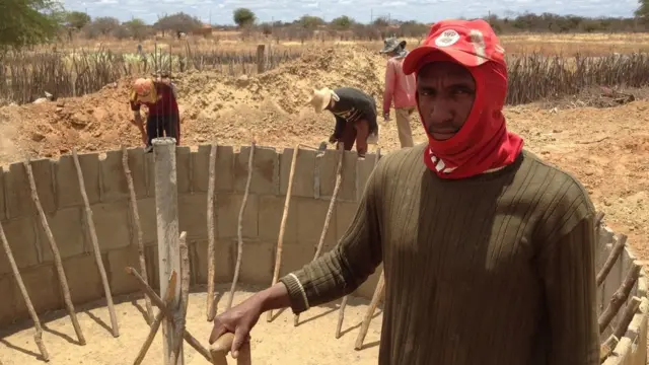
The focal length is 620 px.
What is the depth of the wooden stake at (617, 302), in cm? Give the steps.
Edges: (640, 265), (599, 331)
Actual span ≈ 35.1 cm
Apparent span = sqrt((640 - 599)^2 + (331 - 265)^2) = 78 px
Depth = focal length * actual span / apparent span = 620 * 35.1 / 78 = 279.0 cm
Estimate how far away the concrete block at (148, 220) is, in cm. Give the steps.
Edges: (145, 198), (152, 242)
Actual span ≈ 37.8 cm
Apparent span = sqrt((152 - 145)^2 + (242 - 198)^2) = 45 px
Depth = focal length * actual span / apparent span = 620 * 37.8 / 45 = 520.8 cm
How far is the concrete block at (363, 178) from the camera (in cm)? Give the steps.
Edges: (377, 152), (355, 199)
Actual span ≈ 40.4 cm
Apparent span = sqrt((377 - 355)^2 + (199 - 152)^2) = 52 px
Depth = focal length * actual span / apparent span = 620 * 40.4 / 52 = 481.7 cm
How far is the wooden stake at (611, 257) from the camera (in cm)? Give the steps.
Edges: (624, 234), (597, 286)
Actual span ≈ 30.2 cm
Apparent span = sqrt((624 - 597)^2 + (286 - 234)^2) = 59 px
Depth = focal length * actual span / apparent span = 620 * 30.2 / 59 = 317.4 cm
